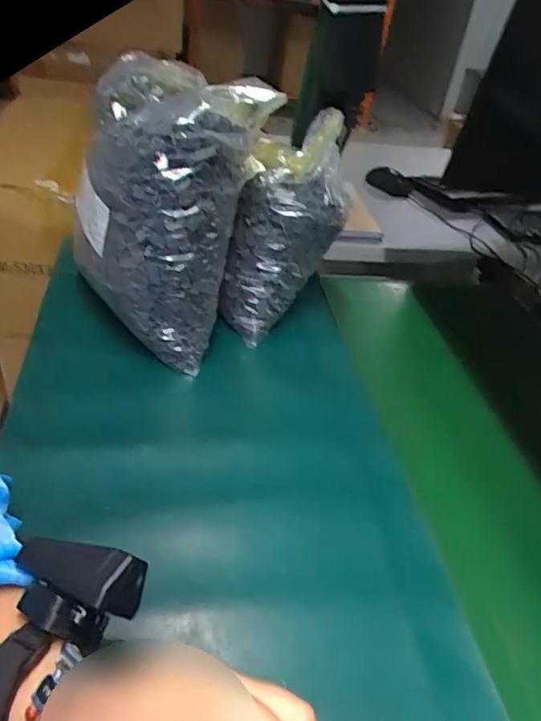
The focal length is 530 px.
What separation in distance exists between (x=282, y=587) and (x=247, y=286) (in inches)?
12.77

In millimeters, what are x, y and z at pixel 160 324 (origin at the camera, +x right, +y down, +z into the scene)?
(-111, -36, 534)

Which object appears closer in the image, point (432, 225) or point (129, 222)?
point (129, 222)

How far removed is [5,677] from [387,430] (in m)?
0.38

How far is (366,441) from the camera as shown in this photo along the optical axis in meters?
0.52

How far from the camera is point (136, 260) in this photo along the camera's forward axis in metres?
0.51

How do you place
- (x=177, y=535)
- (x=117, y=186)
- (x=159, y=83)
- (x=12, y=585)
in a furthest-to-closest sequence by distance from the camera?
(x=159, y=83)
(x=117, y=186)
(x=177, y=535)
(x=12, y=585)

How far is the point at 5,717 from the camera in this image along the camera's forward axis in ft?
0.78

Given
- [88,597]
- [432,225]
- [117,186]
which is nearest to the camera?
[88,597]

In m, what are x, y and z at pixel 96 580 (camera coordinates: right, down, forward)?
(-0.087, 0.110, 0.263)

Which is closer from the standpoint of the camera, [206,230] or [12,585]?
[12,585]

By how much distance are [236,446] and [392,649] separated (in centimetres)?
22.1

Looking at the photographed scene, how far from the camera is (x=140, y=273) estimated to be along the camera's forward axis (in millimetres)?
514

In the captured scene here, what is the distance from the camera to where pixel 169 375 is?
56.1 centimetres

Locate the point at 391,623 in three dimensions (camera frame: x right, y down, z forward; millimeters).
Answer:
(86, 186, 373)

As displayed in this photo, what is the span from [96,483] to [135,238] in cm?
22.6

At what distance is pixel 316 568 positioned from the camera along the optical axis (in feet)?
1.35

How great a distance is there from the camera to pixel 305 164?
1.813 feet

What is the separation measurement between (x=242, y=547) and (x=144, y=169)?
0.33m

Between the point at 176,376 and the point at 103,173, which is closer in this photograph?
the point at 103,173

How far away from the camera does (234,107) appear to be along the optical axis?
0.47 meters

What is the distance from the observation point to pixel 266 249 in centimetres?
57.9

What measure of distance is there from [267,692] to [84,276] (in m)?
0.53
